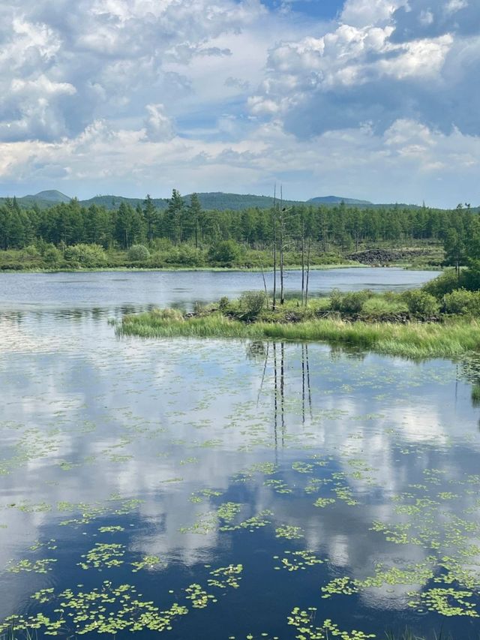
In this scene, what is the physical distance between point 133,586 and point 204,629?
5.90 feet

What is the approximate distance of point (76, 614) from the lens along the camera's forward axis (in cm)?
1045

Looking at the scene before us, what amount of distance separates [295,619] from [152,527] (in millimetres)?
4256

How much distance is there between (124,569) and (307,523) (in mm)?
4019

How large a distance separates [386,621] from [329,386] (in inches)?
694

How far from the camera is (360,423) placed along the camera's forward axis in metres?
21.6

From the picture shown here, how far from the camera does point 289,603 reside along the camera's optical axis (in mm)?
10703

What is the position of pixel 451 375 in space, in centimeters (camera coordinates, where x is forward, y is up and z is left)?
(2947, -250, -955)

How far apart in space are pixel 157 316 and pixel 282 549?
36.3 metres

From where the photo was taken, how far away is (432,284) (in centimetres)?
5662

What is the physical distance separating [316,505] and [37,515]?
616 centimetres

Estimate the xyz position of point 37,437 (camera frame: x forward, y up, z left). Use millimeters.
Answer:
(20234, -3622, 6281)

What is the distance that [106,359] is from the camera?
112ft

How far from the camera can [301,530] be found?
44.0 ft

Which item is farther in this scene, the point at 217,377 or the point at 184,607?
the point at 217,377

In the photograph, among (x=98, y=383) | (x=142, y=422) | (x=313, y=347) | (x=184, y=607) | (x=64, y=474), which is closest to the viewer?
(x=184, y=607)

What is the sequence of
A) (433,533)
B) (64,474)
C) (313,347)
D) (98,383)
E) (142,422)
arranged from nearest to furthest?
(433,533), (64,474), (142,422), (98,383), (313,347)

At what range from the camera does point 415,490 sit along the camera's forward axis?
1564 centimetres

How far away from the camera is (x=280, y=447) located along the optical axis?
754 inches

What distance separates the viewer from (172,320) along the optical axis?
45.9m

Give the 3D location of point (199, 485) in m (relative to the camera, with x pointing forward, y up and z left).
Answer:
(16.05, -4.07, 0.99)
